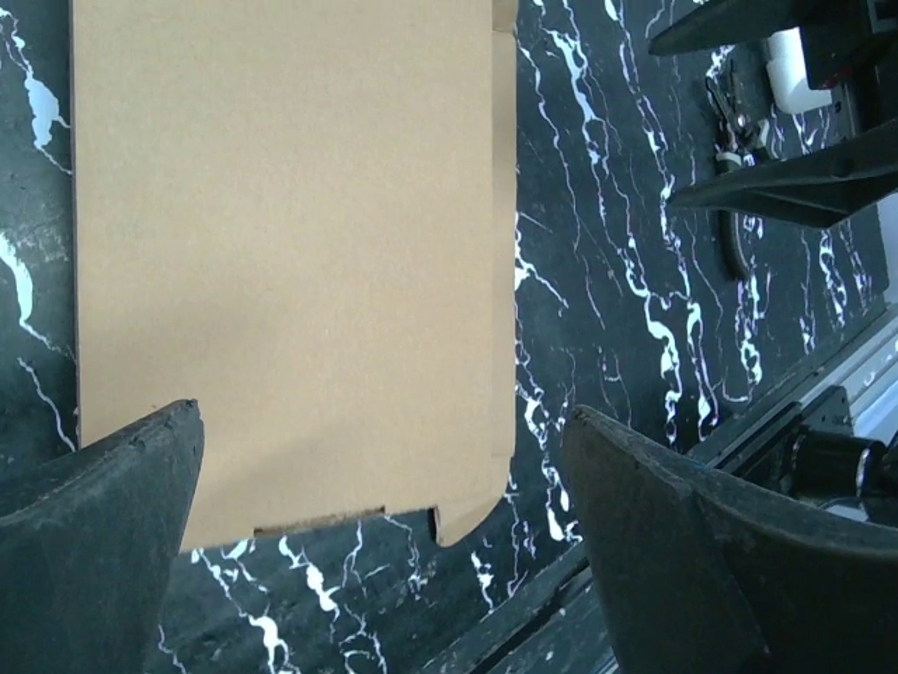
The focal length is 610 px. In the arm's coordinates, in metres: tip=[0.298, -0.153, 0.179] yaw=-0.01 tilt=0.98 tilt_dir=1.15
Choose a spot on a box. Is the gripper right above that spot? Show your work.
Box: at (295, 127)
Going straight down, the gripper lands at: (249, 386)
Gap right in the image ≈ 0.018 m
Gap up in the image ≈ 0.103 m
Image right, in the arm's axes = (cos(yaw), sin(yaw)) = (cos(-0.01), sin(-0.01)) = (1.000, -0.010)
Image up, in the arm's axes = (-sin(yaw), cos(yaw)) = (0.010, 1.000)
Move = gap right * image right + gap up * image up = 0.018 * (1.000, -0.010) + 0.103 * (0.010, 1.000) = (0.019, 0.103) m
Target = tip + move = (0.298, -0.153) + (0.019, 0.103) = (0.317, -0.050) m
Distance to move = sqrt(0.019^2 + 0.103^2) = 0.105 m
Lined up (within 0.02 m)? 0.105 >= 0.02, so no
